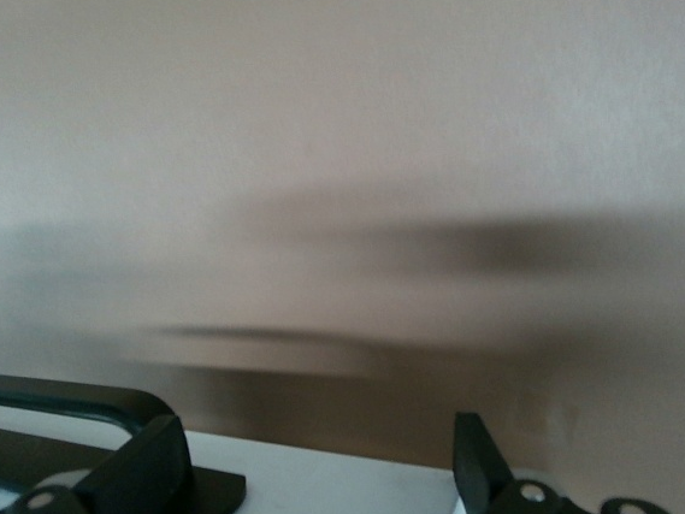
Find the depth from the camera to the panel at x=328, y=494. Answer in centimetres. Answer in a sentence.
The z-distance from the camera to the panel at x=328, y=494 is 17.7 cm.
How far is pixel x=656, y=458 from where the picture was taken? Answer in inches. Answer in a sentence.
The depth of pixel x=656, y=458 is 8.6 in.
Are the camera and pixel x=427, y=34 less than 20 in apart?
yes
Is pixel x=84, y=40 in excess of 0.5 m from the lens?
no
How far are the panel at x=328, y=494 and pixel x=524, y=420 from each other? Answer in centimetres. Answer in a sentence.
Pixel x=524, y=420 lies at a distance from the panel at x=328, y=494 of about 12.2 cm.
